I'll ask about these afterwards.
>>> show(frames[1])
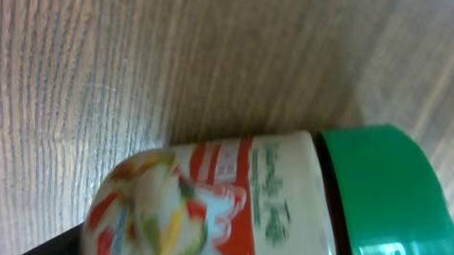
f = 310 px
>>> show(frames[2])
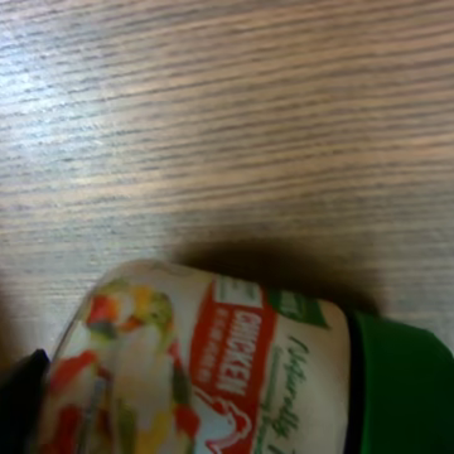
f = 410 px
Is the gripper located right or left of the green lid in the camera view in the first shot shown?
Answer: left
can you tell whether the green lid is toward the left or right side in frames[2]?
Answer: right
